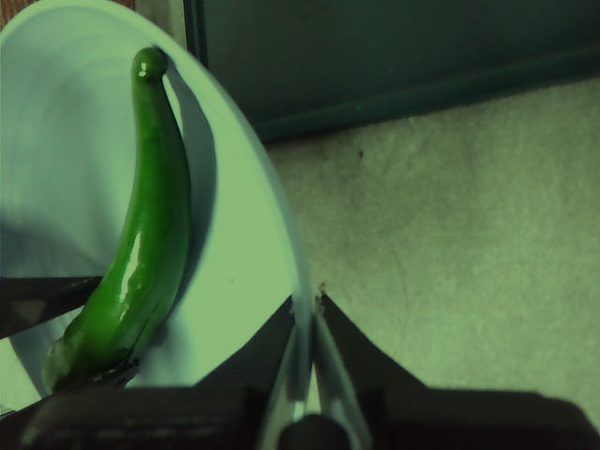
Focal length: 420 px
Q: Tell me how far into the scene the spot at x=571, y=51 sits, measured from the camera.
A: About 0.173 m
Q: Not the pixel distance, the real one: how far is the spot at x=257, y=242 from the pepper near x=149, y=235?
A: About 0.038 m
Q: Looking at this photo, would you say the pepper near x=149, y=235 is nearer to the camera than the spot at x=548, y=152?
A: Yes
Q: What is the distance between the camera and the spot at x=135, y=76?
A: About 0.137 m
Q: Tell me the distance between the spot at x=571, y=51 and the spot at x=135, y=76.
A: About 0.169 m
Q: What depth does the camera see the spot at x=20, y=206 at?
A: About 0.207 m
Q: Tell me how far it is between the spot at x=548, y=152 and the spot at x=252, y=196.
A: About 0.131 m
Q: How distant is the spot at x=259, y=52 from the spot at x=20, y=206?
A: About 0.160 m
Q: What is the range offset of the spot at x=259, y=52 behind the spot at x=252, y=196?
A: About 0.124 m
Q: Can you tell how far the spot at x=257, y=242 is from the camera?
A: About 0.148 m
